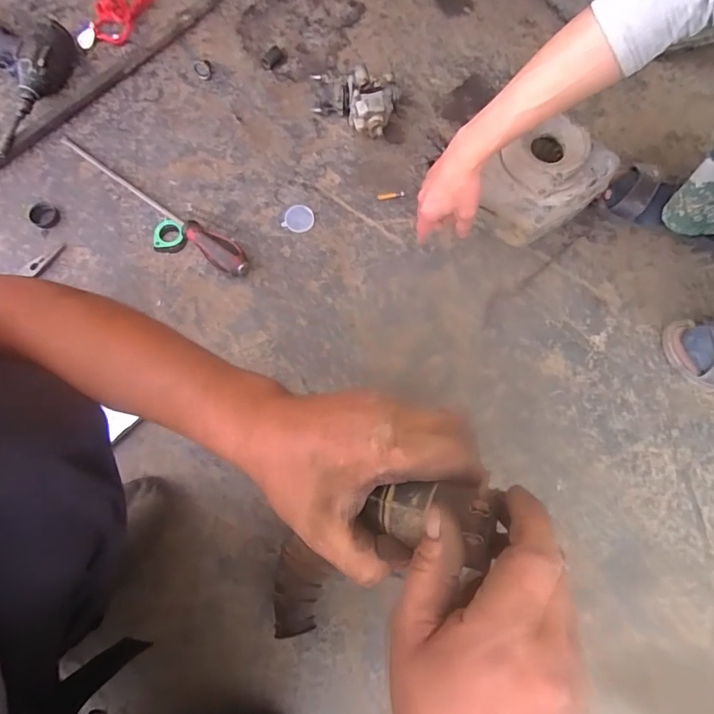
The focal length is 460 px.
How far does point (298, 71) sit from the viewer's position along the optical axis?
81.1 centimetres

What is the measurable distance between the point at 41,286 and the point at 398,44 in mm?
752

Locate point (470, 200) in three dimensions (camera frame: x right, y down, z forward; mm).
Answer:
(140, -193, 567)

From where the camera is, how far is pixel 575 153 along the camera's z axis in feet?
1.998

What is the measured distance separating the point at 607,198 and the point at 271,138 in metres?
0.552

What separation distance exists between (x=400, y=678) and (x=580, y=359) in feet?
1.943

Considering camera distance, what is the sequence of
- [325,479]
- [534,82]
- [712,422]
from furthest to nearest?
[712,422] → [534,82] → [325,479]

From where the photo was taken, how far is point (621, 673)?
1.994 ft

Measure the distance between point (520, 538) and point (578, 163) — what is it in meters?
0.553

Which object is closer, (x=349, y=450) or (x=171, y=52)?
(x=349, y=450)

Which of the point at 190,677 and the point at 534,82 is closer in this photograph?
the point at 534,82

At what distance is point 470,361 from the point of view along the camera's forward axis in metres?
0.709

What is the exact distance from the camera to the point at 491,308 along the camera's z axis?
0.718 meters

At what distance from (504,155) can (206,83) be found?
0.531 m

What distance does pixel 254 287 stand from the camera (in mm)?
714

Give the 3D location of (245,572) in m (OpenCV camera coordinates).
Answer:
(-0.150, 0.290, 0.618)

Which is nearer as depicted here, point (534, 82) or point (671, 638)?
point (534, 82)

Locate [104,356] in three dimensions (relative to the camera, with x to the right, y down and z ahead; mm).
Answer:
(-170, 0, 310)

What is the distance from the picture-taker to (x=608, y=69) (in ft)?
1.471

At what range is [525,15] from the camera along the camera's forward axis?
84.2 cm

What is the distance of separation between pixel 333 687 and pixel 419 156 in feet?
2.602

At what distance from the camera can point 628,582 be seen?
0.629 metres

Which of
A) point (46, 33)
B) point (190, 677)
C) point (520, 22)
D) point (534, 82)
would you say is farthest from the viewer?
point (520, 22)
